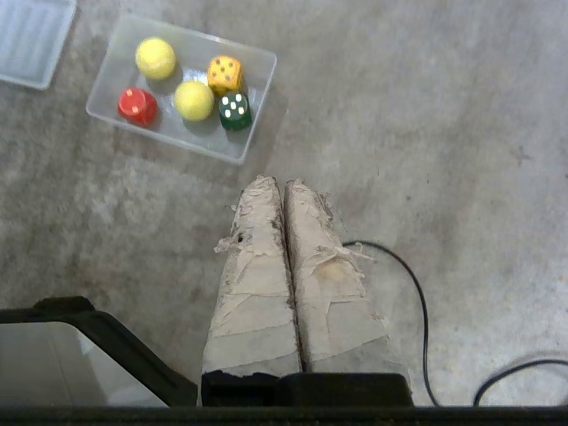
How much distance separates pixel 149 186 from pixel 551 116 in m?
0.683

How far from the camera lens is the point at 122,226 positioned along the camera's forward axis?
0.635 m

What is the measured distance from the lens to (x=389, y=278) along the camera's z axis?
0.628 meters

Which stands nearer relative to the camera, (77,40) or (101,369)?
(101,369)

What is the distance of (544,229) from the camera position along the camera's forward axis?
25.56 inches

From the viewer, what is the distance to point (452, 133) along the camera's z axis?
2.165 ft

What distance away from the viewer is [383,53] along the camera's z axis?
2.216 feet

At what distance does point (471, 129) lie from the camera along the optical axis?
0.661 metres

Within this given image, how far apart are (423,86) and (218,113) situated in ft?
1.161

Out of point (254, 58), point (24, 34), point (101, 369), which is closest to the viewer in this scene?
point (101, 369)

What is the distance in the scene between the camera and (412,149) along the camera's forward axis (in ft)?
2.150

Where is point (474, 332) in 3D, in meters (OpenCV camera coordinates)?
(0.297, 0.188, 0.625)

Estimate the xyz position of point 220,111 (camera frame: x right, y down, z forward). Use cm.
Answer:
(-10.4, -16.2, 60.6)

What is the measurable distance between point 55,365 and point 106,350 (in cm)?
5.3

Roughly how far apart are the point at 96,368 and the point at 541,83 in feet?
2.572

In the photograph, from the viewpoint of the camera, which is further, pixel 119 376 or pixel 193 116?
pixel 193 116

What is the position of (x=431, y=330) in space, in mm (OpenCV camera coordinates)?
(230, 186, 622)

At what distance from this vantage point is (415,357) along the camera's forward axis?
614 mm

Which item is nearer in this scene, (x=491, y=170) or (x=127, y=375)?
(x=127, y=375)

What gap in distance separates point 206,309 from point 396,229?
340 millimetres

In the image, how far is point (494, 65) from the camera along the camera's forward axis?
0.676 metres

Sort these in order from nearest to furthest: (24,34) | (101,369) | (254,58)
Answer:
(101,369), (254,58), (24,34)

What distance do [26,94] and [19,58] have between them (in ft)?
0.235
